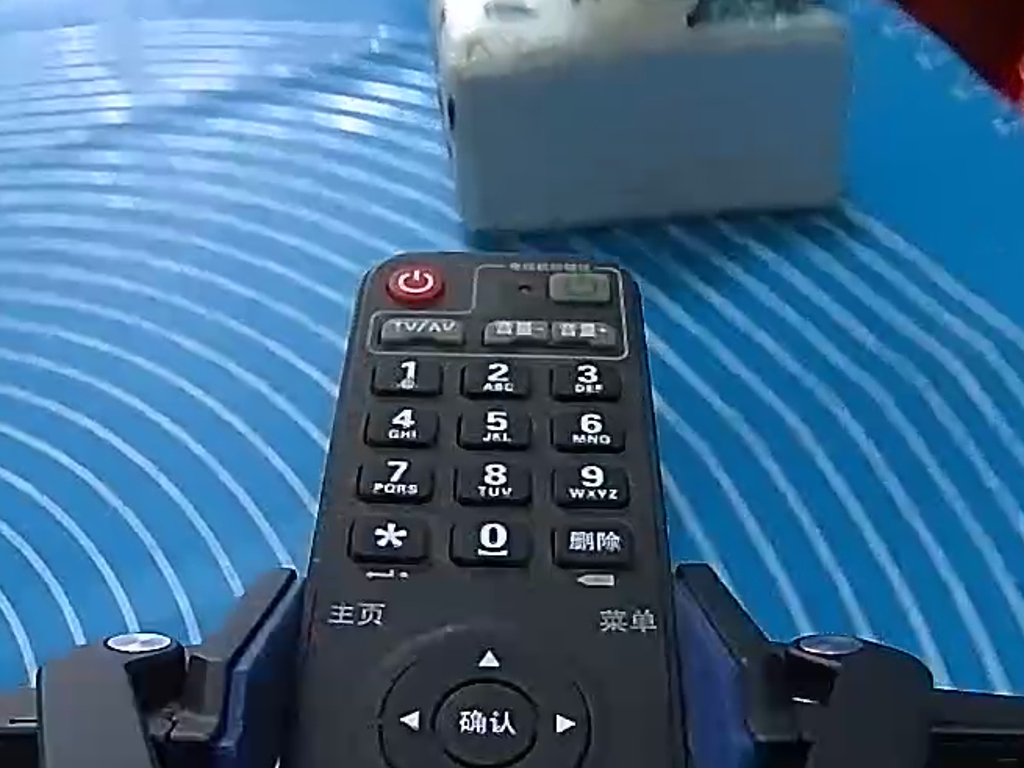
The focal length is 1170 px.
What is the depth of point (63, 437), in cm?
22.8
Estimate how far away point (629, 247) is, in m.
0.265
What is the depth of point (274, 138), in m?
0.310
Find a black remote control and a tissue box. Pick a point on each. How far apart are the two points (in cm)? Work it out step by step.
Black remote control: pixel (480, 751), depth ≈ 10.2 cm
Tissue box: pixel (593, 102), depth ≈ 25.2 cm
Gap across the image ≈ 9.2 cm
Depth gap = 25.2 − 10.2 = 15.0 cm
Total distance = √(gap across the image² + depth gap²) = √(9.2² + 15.0²) = 17.6 cm
